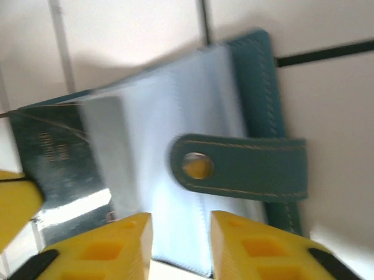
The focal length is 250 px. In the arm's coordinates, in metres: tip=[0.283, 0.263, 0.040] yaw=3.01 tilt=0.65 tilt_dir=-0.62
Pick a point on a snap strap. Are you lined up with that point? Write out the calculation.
Snap strap: at (244, 167)
Where the gripper would land if lowered straight down: (205, 204)
Error right in the image ≈ 0.022 m
Error up in the image ≈ 0.024 m
Image right, in the arm's axes = (cos(yaw), sin(yaw)) = (cos(3.01), sin(3.01)) = (-0.991, 0.131)
Image up, in the arm's axes = (-sin(yaw), cos(yaw)) = (-0.131, -0.991)
Move = error right × image right + error up × image up = 0.022 × (-0.991, 0.131) + 0.024 × (-0.131, -0.991) = (-0.025, -0.021) m
New position = tip + move = (0.283, 0.263) + (-0.025, -0.021) = (0.258, 0.242) m
Length of the move = √((-0.025)² + (-0.021)²) = 0.033 m
Lined up (within 0.02 m)? 0.033 ≥ 0.02, so no
